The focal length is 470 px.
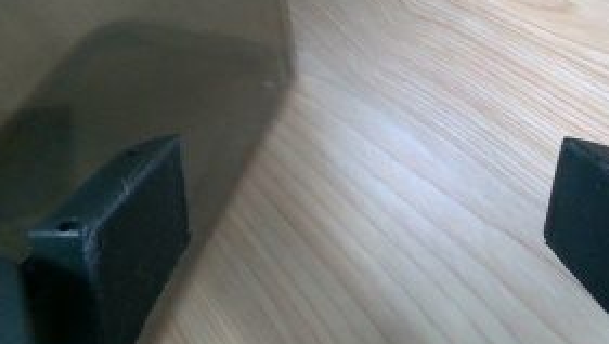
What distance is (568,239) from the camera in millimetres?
93

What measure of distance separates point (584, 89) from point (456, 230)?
0.076m

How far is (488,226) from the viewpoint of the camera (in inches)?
5.97

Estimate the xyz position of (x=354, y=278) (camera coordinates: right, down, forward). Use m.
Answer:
(0.016, 0.034, 0.152)

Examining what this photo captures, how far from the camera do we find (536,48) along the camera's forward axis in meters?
0.184

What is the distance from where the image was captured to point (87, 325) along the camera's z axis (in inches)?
2.76

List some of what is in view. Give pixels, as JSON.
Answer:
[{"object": "box wall", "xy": [66, 78]}]

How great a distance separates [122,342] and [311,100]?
5.24 inches

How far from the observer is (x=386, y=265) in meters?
0.152

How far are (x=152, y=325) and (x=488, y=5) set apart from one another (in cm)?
18.5

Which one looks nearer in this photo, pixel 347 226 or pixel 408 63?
pixel 347 226

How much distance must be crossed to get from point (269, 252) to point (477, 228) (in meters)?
0.069

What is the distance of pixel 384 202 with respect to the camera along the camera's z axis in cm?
16.3

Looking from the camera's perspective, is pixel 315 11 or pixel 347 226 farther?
pixel 315 11

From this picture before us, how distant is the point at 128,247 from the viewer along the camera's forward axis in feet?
0.254

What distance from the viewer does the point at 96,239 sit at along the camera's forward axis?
0.068m

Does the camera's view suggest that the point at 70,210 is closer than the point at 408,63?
Yes

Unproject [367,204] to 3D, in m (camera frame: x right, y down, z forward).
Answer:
(0.022, 0.011, 0.164)
